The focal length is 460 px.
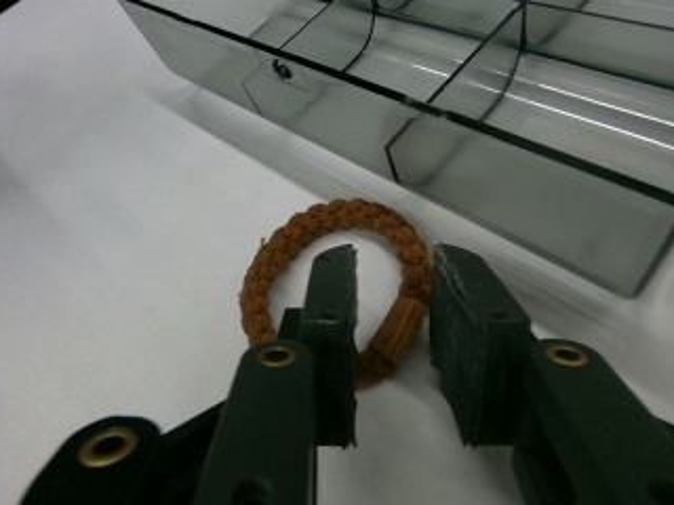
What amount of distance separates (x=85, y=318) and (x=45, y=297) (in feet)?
0.073

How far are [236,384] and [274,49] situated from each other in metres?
0.084

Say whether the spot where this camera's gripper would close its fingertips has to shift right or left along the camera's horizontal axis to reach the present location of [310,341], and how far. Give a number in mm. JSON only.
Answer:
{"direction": "left", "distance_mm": 17}

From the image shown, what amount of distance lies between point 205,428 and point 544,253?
8.3cm

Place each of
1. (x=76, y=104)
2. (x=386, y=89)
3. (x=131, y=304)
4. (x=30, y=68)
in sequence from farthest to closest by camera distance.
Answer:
(x=30, y=68) → (x=76, y=104) → (x=131, y=304) → (x=386, y=89)

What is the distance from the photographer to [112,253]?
158 mm

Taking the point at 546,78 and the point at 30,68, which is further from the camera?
the point at 30,68

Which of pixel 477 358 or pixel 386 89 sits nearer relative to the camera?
pixel 477 358

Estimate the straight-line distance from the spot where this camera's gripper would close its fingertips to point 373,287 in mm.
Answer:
10

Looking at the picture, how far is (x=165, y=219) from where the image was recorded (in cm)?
15.9

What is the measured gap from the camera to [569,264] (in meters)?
0.102

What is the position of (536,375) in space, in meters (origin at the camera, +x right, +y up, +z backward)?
(0.027, -0.017, -0.061)

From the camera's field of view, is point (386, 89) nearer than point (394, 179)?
Yes

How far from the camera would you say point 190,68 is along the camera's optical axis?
6.52 inches

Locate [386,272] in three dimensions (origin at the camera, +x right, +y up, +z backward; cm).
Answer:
(1.3, -0.5, -12.2)

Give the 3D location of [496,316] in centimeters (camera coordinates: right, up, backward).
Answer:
(2.4, -1.0, -6.9)

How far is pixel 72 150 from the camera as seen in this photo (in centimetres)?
19.9

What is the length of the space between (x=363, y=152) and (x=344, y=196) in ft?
0.055

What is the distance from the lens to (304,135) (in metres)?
0.149

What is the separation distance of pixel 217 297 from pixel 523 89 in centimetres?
11.1

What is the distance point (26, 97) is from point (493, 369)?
0.267 metres

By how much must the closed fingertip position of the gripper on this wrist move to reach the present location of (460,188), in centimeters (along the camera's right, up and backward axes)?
(1.6, 2.1, 0.6)

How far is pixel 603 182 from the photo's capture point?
0.225 ft

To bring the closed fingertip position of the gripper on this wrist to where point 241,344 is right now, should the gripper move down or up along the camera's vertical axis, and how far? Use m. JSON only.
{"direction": "down", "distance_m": 0.018}

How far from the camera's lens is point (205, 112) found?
0.606ft

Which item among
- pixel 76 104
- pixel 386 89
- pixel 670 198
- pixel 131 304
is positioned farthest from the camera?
pixel 76 104

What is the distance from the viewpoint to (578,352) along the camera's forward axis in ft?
0.208
